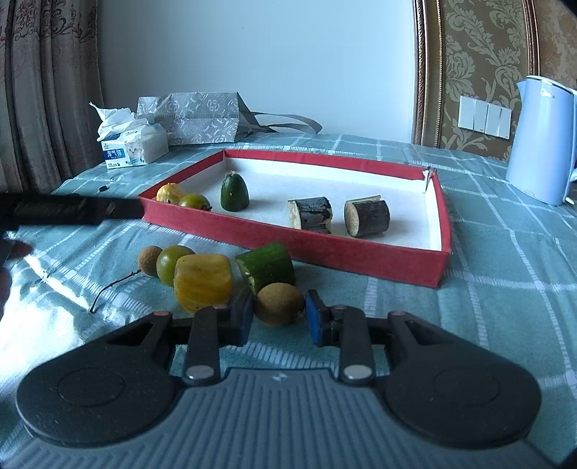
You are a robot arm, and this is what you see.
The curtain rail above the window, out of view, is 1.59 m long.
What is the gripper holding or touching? A small, round, brown object is between the tips of the gripper.
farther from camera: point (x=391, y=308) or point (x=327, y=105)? point (x=327, y=105)
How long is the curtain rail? 1.59 m
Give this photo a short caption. Robot gripper at a table with a red tray
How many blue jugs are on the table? There is one blue jug on the table.
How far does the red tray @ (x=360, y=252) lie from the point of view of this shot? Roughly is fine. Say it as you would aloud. nineteen centimetres
